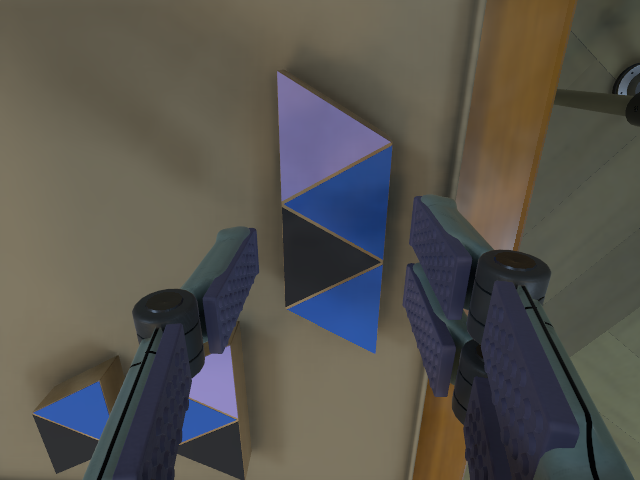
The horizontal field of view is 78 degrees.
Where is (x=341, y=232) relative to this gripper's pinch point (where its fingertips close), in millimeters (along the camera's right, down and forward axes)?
(5, -14, 31)

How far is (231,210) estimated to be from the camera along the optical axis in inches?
7.10

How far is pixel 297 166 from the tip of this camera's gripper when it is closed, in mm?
46

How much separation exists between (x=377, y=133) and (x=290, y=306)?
0.084m

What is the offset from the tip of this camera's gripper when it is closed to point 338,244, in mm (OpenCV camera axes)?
(4, -9, 34)

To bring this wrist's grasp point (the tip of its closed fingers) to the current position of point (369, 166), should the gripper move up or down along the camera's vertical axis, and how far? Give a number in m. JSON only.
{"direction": "up", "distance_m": 0.039}

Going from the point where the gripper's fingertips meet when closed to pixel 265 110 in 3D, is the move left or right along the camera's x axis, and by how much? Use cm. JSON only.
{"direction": "left", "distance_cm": 2.6}

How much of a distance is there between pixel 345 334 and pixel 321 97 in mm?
104

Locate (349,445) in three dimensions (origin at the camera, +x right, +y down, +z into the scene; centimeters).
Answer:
(1.8, 12.6, 24.1)

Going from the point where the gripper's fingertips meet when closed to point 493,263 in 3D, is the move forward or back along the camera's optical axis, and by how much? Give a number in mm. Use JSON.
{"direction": "back", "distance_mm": 43}

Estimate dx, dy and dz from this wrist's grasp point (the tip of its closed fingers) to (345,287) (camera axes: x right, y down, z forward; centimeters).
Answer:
(0.7, 1.0, 4.2)

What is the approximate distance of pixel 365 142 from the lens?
0.146 metres

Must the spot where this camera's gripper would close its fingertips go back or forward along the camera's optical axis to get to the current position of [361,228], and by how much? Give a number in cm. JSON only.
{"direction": "forward", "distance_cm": 3.0}

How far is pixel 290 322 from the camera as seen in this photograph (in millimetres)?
205

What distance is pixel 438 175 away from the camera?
170 mm

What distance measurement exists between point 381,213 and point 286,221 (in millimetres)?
38

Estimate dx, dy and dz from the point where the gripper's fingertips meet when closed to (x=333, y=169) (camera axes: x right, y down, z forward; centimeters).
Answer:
(0.1, -3.8, 2.1)

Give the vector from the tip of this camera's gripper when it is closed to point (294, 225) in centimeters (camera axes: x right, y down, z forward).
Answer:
(-1.4, -1.7, 3.1)

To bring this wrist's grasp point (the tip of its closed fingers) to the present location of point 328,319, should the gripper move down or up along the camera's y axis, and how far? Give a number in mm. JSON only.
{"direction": "down", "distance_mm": 25}

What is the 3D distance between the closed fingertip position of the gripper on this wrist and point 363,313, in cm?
5.4
